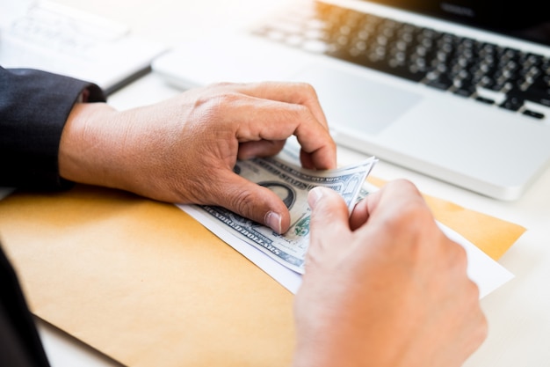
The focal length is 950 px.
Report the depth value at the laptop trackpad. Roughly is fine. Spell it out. Seventy-five centimetres
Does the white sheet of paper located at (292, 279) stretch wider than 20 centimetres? No
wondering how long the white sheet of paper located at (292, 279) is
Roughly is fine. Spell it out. Twenty-two centimetres
